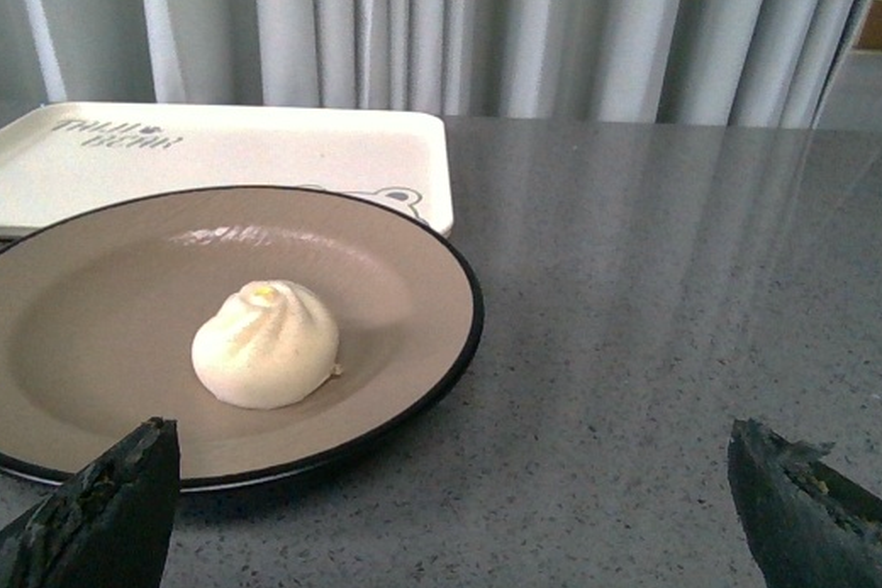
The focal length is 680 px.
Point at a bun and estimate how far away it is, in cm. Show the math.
Position in the image: (267, 344)
Edges: (211, 390), (324, 303)
Size in pixels = √((324 - 211)² + (390 - 303)²) = 143 px
Physical size ≈ 5.5 cm
Distance = focal length × physical size / size in pixels = 680 × 5.5 / 143 = 26.2 cm
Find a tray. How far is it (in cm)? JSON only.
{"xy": [234, 155], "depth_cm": 57.3}
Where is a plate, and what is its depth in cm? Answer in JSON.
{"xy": [46, 332], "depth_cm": 28.9}
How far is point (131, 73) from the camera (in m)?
0.72
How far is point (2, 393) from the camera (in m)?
0.23
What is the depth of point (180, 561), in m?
0.23
